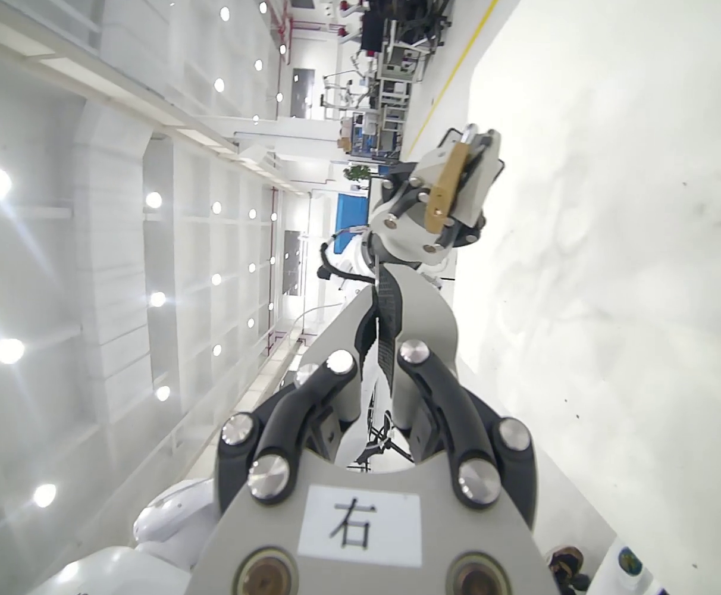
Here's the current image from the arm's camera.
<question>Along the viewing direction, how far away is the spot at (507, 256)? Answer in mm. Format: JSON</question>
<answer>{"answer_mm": 402}</answer>
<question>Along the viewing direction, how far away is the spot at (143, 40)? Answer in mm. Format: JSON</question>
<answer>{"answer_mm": 2616}</answer>
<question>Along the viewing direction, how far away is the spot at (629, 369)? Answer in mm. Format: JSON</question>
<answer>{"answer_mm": 212}</answer>
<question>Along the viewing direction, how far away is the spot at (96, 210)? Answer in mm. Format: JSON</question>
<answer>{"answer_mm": 2672}</answer>
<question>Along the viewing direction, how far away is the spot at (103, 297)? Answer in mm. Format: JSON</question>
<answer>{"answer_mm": 2842}</answer>
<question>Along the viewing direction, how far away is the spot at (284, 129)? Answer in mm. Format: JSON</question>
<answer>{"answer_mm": 4339}</answer>
